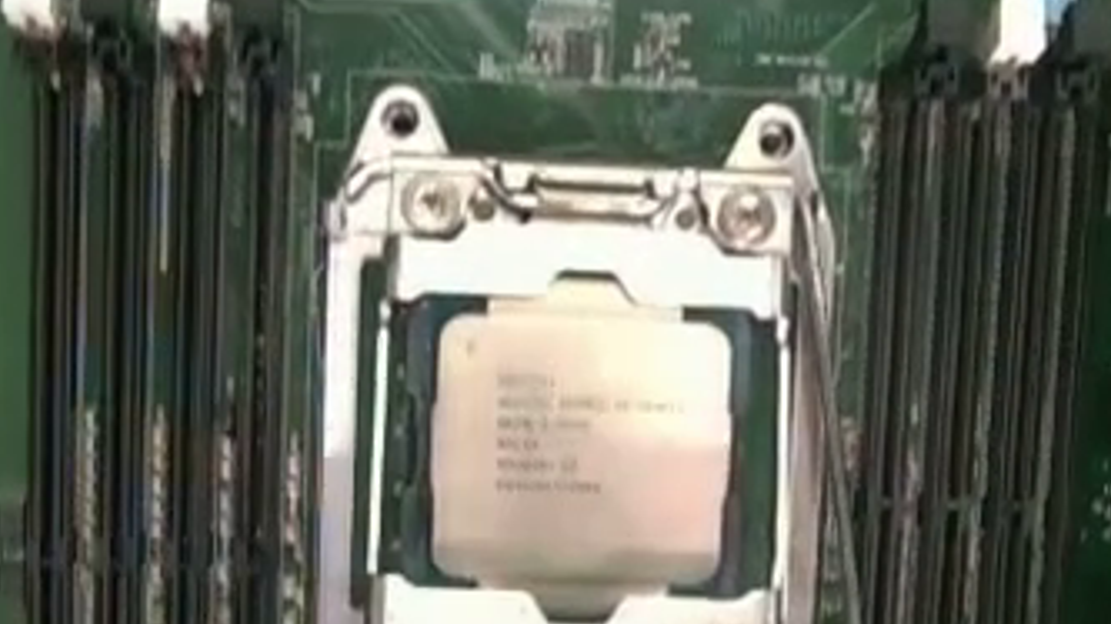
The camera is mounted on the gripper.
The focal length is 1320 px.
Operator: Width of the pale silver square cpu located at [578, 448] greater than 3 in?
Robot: No
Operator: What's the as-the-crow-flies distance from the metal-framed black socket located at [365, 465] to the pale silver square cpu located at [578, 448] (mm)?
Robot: Roughly 32 mm
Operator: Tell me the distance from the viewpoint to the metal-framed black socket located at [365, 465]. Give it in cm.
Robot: Roughly 19.9 cm
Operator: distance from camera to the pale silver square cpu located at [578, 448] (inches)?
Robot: Roughly 7.7 in
